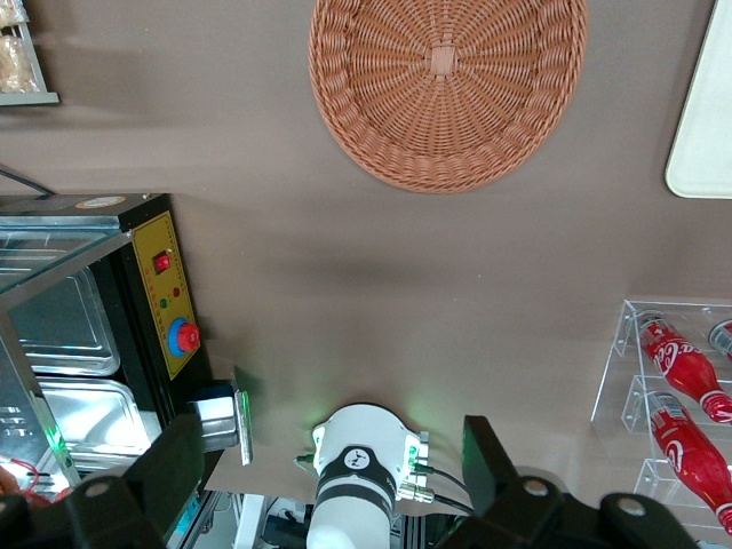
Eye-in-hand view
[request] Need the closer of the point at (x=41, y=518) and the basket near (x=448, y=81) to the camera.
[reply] point at (x=41, y=518)
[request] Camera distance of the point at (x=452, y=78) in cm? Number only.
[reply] 51.9
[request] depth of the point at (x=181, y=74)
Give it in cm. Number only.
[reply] 56.6
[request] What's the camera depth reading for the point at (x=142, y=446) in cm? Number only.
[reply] 70.9
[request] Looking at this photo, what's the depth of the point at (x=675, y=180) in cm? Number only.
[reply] 54.1
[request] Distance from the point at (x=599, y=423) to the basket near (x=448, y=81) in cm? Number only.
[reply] 57.7
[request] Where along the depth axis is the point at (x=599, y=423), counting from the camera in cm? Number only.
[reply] 71.4
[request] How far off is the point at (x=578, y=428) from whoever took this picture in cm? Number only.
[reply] 72.5
